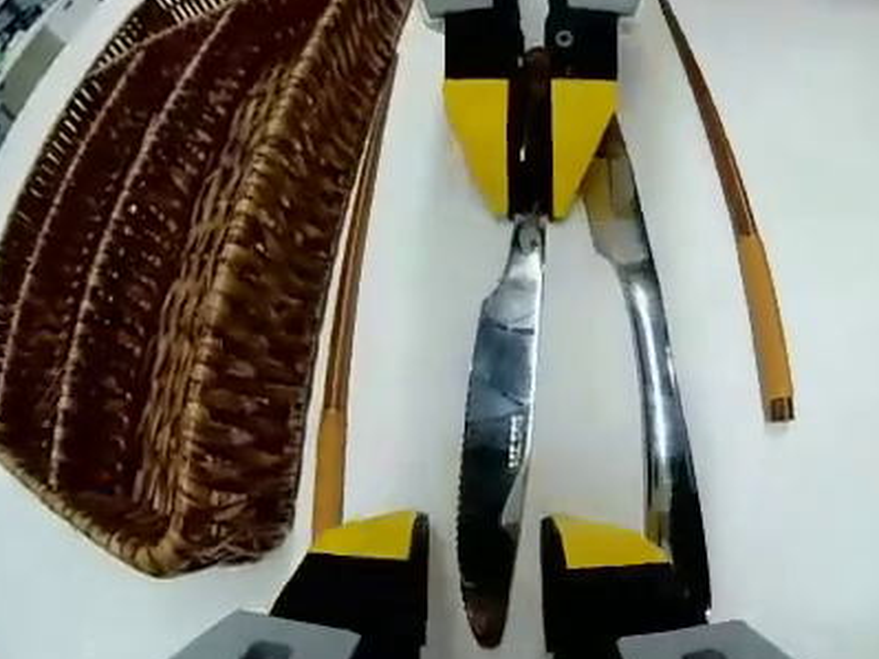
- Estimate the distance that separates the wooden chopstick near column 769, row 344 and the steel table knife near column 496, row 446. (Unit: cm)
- About 8.7 cm.
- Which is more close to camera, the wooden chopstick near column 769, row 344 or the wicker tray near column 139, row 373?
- The wooden chopstick sits closer.
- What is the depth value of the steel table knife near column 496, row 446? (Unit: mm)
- Close to 125 mm.
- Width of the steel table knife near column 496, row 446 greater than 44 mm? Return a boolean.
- false
